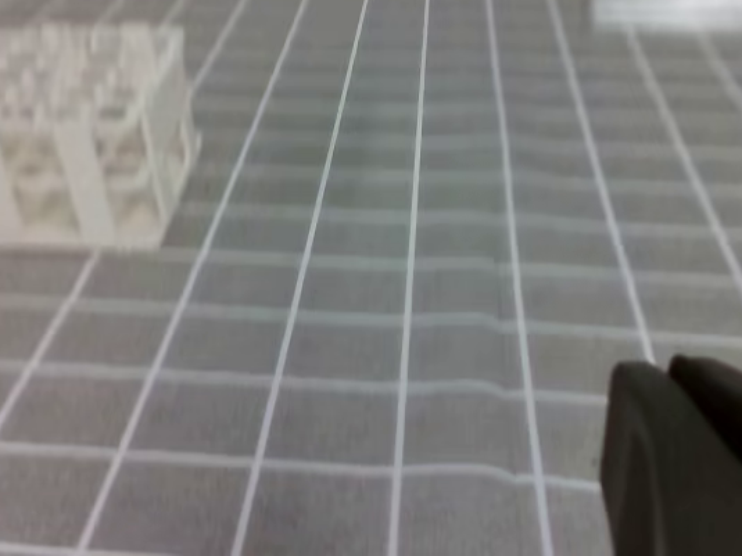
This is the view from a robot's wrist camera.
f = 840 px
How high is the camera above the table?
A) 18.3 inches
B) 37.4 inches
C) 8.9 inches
C
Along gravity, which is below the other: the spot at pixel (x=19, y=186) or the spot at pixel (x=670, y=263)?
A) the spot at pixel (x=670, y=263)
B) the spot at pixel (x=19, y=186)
A
